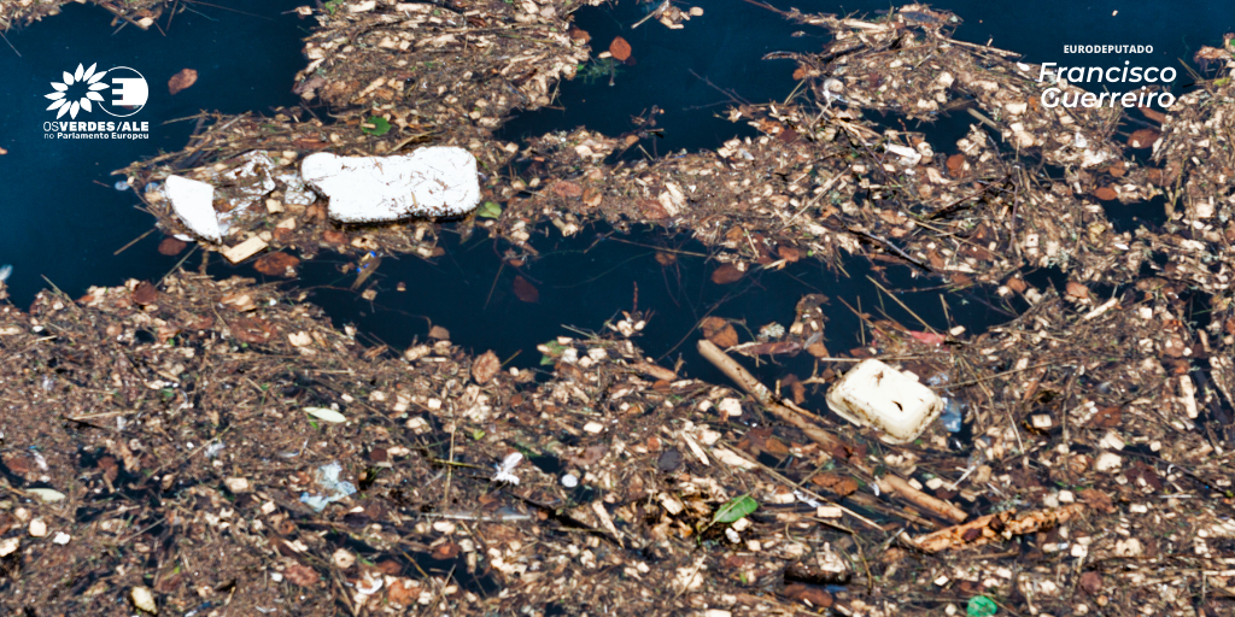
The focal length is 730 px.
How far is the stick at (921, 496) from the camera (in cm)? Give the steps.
Endpoints: (880, 477), (964, 522)
Physical span ~ 34.3 cm
Span in the image = sqrt((964 - 880)**2 + (522 - 477)**2) = 95 px
Distance = focal length * physical span / span in the image = 730 * 34.3 / 95 = 263.6 cm
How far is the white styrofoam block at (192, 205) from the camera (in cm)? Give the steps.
Endpoints: (167, 177), (219, 244)
Physical span ~ 34.9 cm
Span in the image = sqrt((219 - 167)**2 + (244 - 177)**2) = 85 px
Distance = focal length * physical span / span in the image = 730 * 34.9 / 85 = 299.7 cm
